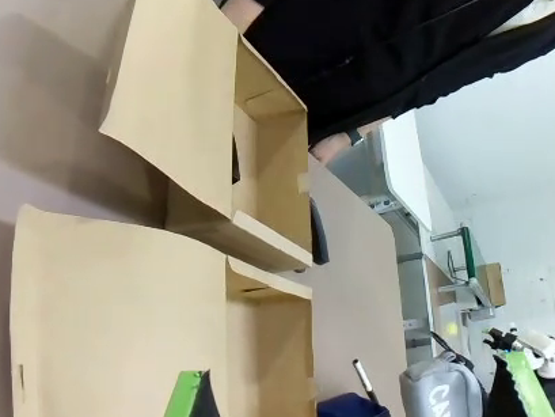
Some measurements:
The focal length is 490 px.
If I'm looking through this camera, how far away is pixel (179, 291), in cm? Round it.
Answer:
Looks like 38 cm.
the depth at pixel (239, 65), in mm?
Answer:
Depth: 611 mm.
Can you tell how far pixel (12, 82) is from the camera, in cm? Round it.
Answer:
Roughly 36 cm from the viewpoint.
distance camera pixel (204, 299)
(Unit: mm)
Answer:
I'd estimate 402 mm.
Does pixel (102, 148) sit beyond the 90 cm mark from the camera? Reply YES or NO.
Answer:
NO.
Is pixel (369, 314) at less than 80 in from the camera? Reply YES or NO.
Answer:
YES.
